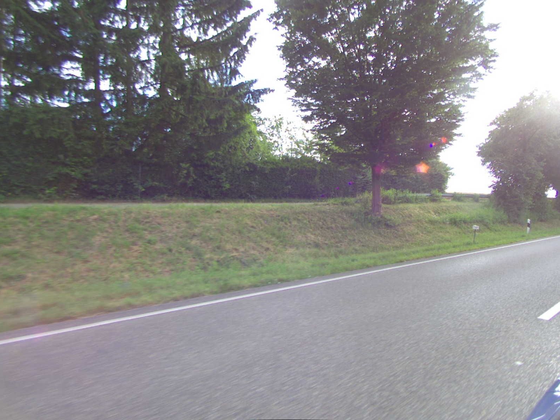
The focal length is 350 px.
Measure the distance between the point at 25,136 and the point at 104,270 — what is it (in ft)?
29.3

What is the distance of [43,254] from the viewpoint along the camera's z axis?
7811 mm

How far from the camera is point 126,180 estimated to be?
1538 cm

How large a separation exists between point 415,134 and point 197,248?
10573 millimetres

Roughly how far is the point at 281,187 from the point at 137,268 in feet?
44.5

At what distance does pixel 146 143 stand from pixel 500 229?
23.3m

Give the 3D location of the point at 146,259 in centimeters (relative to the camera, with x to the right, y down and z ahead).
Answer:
(-325, 116, 858)

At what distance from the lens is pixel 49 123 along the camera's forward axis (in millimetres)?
13435

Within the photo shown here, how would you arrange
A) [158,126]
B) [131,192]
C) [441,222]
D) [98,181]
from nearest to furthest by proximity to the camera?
[98,181] → [131,192] → [158,126] → [441,222]

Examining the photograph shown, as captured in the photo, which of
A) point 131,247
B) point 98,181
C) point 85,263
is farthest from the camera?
point 98,181

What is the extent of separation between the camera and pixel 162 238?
9717 millimetres

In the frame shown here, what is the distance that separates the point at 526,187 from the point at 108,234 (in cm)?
3106

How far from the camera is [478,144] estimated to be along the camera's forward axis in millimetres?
30377

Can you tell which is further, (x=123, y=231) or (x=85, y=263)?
(x=123, y=231)

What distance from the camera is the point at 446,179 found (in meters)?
34.4

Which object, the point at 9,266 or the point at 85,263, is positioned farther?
the point at 85,263

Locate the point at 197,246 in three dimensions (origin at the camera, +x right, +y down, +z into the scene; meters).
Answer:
(-2.25, 0.96, 9.61)

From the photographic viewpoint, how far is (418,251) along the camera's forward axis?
39.5 feet

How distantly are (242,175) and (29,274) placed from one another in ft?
41.1

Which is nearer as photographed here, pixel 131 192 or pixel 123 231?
pixel 123 231

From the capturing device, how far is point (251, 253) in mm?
10365

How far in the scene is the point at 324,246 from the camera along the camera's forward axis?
1245 centimetres

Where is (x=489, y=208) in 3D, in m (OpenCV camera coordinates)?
(15.37, -0.11, 25.01)
